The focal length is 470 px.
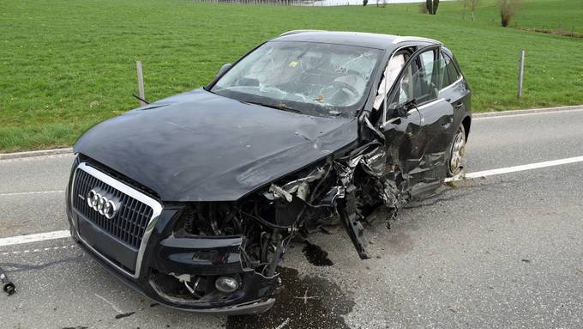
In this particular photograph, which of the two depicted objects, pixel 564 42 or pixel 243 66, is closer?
pixel 243 66

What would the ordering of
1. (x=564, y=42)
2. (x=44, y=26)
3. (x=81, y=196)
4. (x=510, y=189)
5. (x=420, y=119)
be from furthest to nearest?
(x=564, y=42) → (x=44, y=26) → (x=510, y=189) → (x=420, y=119) → (x=81, y=196)

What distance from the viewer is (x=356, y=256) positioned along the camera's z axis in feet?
13.4

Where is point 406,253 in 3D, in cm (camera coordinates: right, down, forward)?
(102, 79, 419)

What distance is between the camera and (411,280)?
376cm

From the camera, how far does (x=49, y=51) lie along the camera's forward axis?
14.7m

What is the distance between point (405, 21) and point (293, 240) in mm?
41494

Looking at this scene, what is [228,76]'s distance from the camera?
4.93m

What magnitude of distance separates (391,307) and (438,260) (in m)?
0.91

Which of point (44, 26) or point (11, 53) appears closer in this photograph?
point (11, 53)

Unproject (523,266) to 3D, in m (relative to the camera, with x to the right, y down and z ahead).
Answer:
(1.98, 0.87, 4.03)

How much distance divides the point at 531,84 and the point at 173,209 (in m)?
14.0

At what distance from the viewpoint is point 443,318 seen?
329cm

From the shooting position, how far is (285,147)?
324cm

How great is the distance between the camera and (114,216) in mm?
2893

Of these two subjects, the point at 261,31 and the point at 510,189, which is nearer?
the point at 510,189

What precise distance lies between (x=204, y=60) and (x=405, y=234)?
1182 cm

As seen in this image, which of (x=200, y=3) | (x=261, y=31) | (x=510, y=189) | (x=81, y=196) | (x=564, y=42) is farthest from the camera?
(x=200, y=3)

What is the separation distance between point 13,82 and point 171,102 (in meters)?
8.84

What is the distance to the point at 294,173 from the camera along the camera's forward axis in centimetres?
309

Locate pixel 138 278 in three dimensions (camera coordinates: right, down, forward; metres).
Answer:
(-0.91, 0.68, 2.82)

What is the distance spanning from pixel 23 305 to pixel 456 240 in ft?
12.0

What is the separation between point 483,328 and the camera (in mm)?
3197
